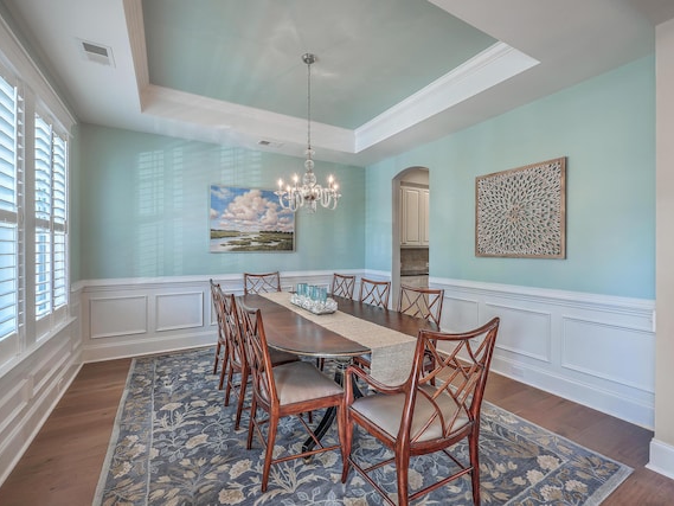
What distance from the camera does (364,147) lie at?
449cm

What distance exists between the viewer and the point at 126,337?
384 centimetres

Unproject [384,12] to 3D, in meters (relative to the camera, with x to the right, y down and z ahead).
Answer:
(0.32, -1.65, 2.29)

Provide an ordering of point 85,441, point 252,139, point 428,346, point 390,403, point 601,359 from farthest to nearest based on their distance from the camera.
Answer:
point 252,139, point 601,359, point 85,441, point 390,403, point 428,346

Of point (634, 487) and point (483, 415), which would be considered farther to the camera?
point (483, 415)

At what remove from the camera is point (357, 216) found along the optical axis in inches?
214

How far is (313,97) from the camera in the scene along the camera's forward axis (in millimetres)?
3579

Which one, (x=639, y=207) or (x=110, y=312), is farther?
(x=110, y=312)

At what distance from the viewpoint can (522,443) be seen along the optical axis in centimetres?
220

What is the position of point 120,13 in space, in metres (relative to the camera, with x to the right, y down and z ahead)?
(-1.28, -1.41, 1.95)

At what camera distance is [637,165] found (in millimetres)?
2488

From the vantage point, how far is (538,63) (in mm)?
2469

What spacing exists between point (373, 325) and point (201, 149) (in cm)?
328

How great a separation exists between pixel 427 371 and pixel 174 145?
3818mm

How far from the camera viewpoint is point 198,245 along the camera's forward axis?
4.26 metres

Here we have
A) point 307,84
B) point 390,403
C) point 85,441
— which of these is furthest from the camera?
point 307,84

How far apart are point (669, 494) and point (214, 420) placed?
275 cm

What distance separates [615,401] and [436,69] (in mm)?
3099

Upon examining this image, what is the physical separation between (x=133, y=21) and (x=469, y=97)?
2658 mm

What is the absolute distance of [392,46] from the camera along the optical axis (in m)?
2.69

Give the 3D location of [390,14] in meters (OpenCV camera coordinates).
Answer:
(0.37, -1.65, 2.32)

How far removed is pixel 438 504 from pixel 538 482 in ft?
2.02

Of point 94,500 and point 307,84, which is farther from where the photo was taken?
point 307,84
